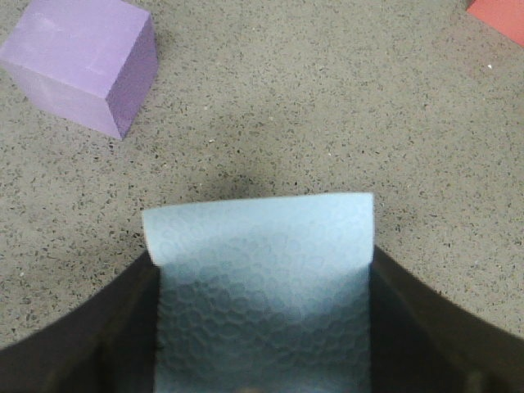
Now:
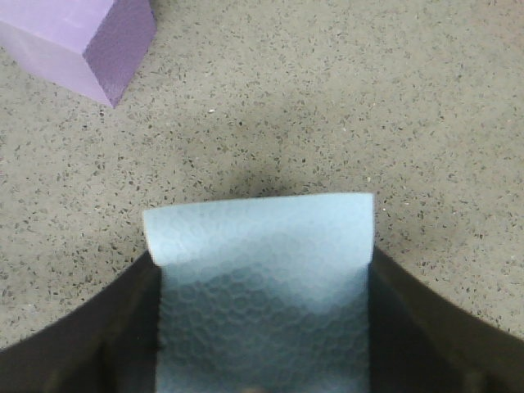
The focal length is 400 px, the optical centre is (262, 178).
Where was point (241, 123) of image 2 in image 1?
[238, 151]
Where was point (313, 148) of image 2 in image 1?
[303, 172]
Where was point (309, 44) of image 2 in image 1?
[295, 79]
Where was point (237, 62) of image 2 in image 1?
[232, 96]
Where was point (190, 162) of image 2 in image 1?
[195, 188]
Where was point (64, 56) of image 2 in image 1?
[85, 99]
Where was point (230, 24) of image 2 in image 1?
[224, 61]
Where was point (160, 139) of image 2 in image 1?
[166, 168]
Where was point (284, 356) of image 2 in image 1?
moved
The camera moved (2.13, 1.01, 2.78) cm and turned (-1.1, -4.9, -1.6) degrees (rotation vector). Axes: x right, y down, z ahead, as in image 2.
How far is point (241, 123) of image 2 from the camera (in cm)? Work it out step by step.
Match in image 1: (238, 151)
Lens distortion: small
Without the rotation = (238, 151) rotated by (1.1, 4.9, 1.6) degrees = (273, 143)
Shift in x = 273 − 241 = 32 px
Pixels from centre = 273 − 262 = 11 px
Depth = (focal length × move right − pixels from centre × move ahead) / shift = (400 × 2.13 − 11 × 2.78) / 32 = (852 − 30.58) / 32 = 821.42 / 32 = 25.7 cm
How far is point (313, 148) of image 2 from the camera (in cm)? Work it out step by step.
Match in image 1: (303, 172)
Lens distortion: small
Without the rotation = (303, 172) rotated by (1.1, 4.9, 1.6) degrees = (338, 166)
Shift in x = 338 − 313 = 25 px
Pixels from centre = 338 − 262 = 76 px
Depth = (focal length × move right − pixels from centre × move ahead) / shift = (400 × 2.13 − 76 × 2.78) / 25 = (852 − 211.28) / 25 = 640.72 / 25 = 25.6 cm
